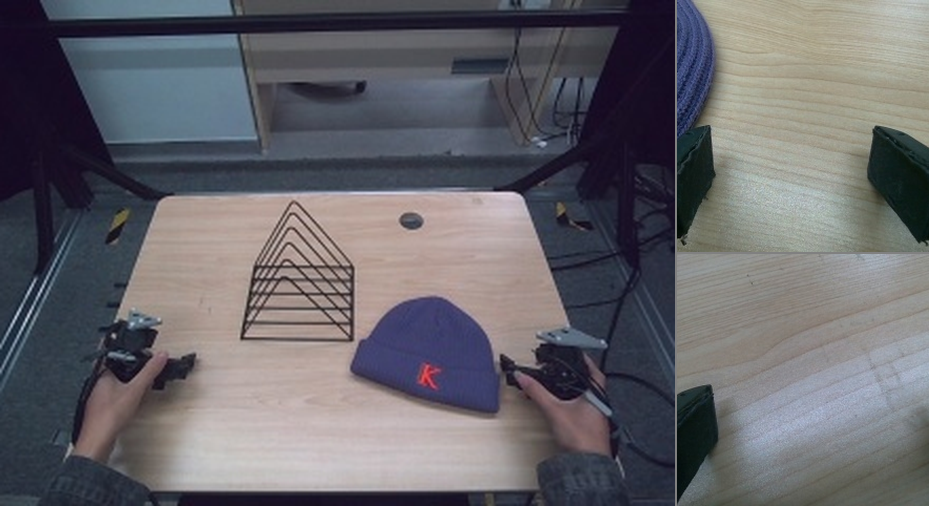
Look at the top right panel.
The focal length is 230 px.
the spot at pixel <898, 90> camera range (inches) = 5.3
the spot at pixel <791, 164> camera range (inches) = 4.2
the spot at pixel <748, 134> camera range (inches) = 4.4
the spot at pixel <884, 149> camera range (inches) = 3.3
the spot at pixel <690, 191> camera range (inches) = 2.6
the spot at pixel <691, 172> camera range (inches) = 2.7
